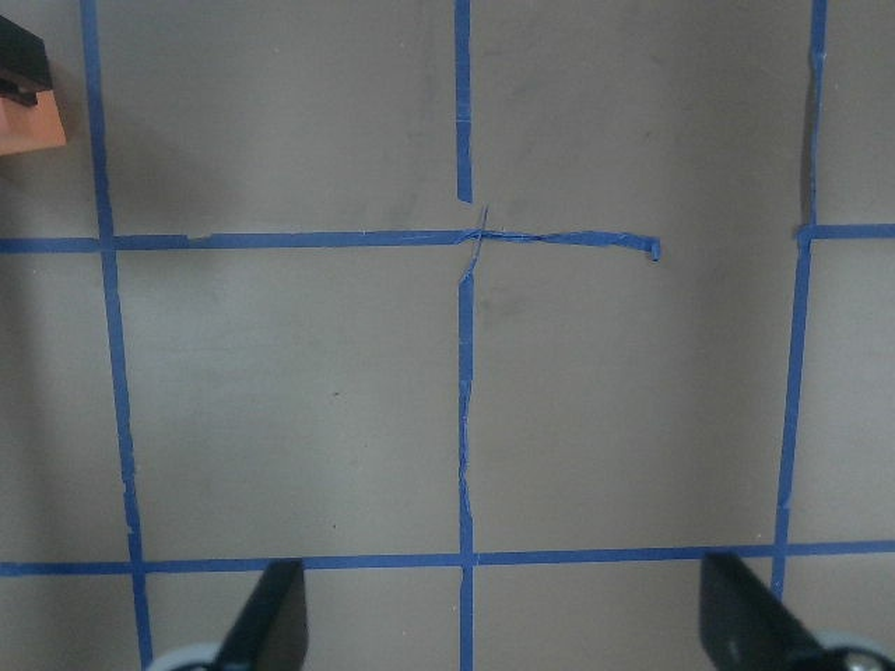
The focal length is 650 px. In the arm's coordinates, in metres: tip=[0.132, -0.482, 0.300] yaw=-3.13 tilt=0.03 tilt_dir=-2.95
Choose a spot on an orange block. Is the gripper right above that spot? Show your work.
Orange block: at (30, 129)
Spot straight below the gripper: (458, 376)
Error right in the image ≈ -0.265 m
Error up in the image ≈ 0.170 m
Image right, in the arm's axes = (cos(yaw), sin(yaw)) = (cos(-3.13), sin(-3.13)) = (-1.000, -0.012)
Image up, in the arm's axes = (-sin(yaw), cos(yaw)) = (0.012, -1.000)
Move = error right · image right + error up · image up = -0.265 · (-1.000, -0.012) + 0.170 · (0.012, -1.000) = (0.267, -0.167) m
Goal = tip + move = (0.132, -0.482) + (0.267, -0.167) = (0.399, -0.649) m
Distance to move = √(0.267² + (-0.167)²) = 0.315 m
Lined up (within 0.02 m)? 0.315 ≥ 0.02, so no
